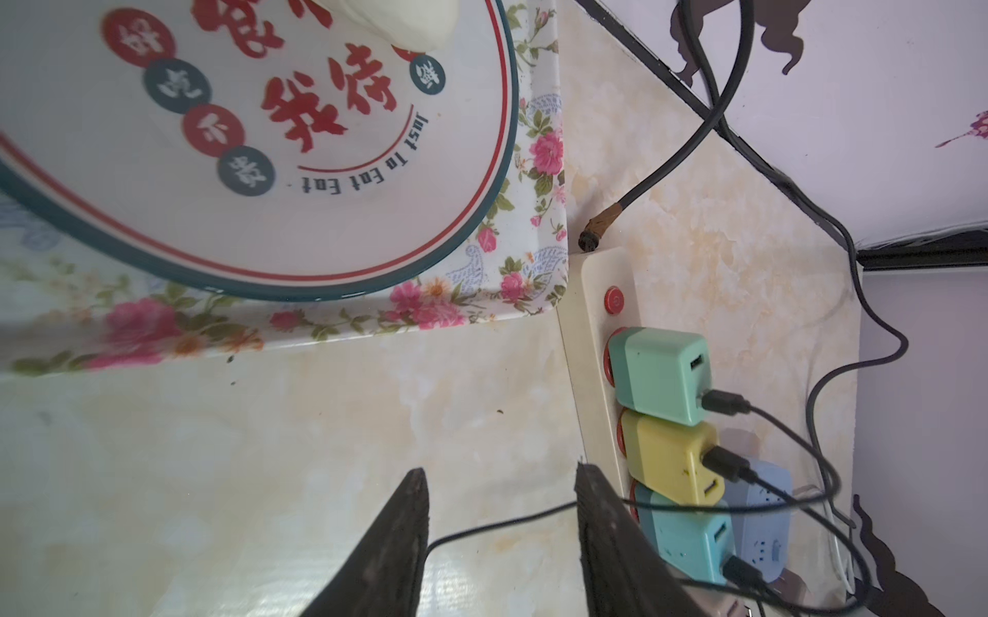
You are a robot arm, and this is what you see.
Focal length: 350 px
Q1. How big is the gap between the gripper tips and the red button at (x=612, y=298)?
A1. About 146 mm.

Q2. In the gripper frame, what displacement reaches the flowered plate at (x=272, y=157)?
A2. You'd move 91 mm to the left, 72 mm up and 86 mm forward.

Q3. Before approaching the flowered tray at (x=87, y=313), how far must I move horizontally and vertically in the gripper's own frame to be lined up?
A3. The in-plane displacement from the gripper axis to the flowered tray at (x=87, y=313) amounts to 142 mm to the left and 30 mm up.

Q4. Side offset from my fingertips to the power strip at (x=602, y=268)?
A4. Estimate: 64 mm to the right.

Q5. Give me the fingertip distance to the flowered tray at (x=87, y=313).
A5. 150 mm from the fingertips.

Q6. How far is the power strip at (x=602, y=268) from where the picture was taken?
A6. Depth: 212 mm.

